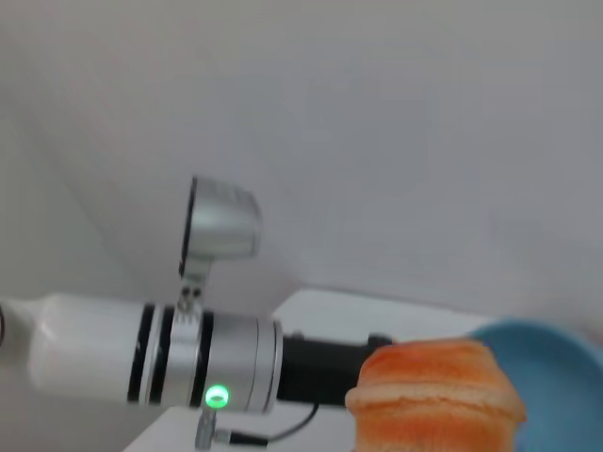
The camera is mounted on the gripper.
Compute the depth of pixel 549,63 in camera coordinates.
A. 148 millimeters B. 389 millimeters C. 629 millimeters D. 240 millimeters
-> B. 389 millimeters
Along the viewing direction, how far away is pixel 48,220?
A. 1244 millimeters B. 598 millimeters
-> A. 1244 millimeters
Estimate how far from the lens pixel 67,137 is.
A. 363 millimeters B. 1093 millimeters C. 524 millimeters D. 757 millimeters
-> B. 1093 millimeters
What's the camera's distance to pixel 481,159?
A. 724 millimeters B. 481 millimeters C. 320 millimeters D. 213 millimeters
-> B. 481 millimeters
Could you estimate how far pixel 314,215 is from the camera?
A. 723 millimeters B. 1207 millimeters
-> A. 723 millimeters
Find the distance between pixel 19,82 and the camera.
A. 3025 millimeters B. 5120 millimeters C. 1787 millimeters D. 1055 millimeters
-> D. 1055 millimeters
